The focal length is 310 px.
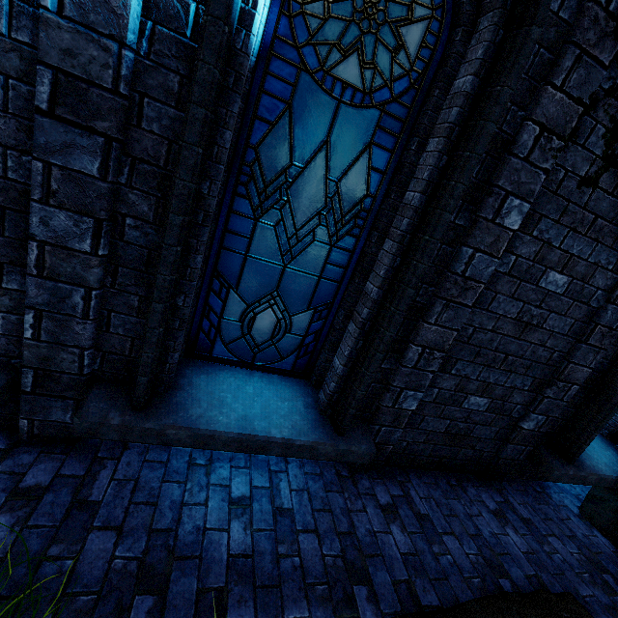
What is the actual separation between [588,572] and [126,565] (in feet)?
14.5

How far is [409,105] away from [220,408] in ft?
9.69

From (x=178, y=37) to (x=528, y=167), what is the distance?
8.47 ft

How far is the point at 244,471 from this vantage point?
2.91m

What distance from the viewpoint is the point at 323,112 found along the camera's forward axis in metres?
2.39

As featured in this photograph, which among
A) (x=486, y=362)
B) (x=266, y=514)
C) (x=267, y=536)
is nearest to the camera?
(x=267, y=536)

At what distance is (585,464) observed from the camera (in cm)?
401

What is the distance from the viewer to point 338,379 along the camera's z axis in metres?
2.88

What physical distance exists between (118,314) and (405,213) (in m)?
2.32

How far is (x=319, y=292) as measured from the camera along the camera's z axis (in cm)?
299

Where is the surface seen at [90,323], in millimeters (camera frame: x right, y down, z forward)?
(-1572, 101, 2221)

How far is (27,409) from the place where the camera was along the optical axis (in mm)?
2389

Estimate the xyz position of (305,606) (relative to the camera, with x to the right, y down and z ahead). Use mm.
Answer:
(-23, 2039, 2115)

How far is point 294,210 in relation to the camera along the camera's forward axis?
8.67 ft

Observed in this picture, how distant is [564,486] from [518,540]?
1953 mm

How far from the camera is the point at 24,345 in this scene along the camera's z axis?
2191mm

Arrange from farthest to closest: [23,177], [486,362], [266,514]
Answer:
[486,362] → [266,514] → [23,177]

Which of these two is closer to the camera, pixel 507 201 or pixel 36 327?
pixel 36 327

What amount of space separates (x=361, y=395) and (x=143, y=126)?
8.31ft

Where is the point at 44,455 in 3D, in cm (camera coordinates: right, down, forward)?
(-207, 115, 243)

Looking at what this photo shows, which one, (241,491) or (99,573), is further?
(241,491)

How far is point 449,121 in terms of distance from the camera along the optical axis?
219 centimetres

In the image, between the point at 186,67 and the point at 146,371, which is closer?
the point at 186,67
